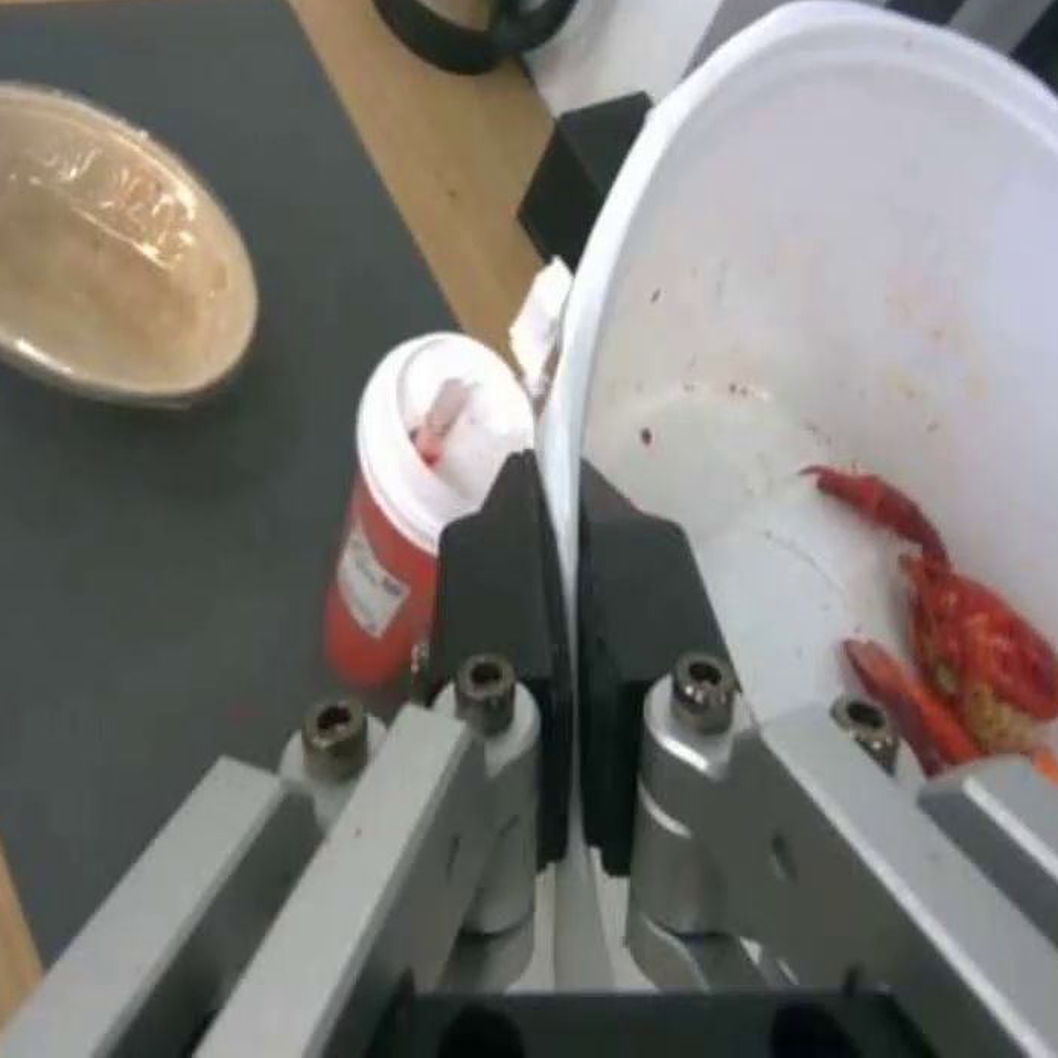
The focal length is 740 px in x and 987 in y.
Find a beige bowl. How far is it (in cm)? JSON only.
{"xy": [55, 230], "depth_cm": 46.8}
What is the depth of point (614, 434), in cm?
18.9
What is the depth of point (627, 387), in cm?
19.0
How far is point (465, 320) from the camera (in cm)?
63.2
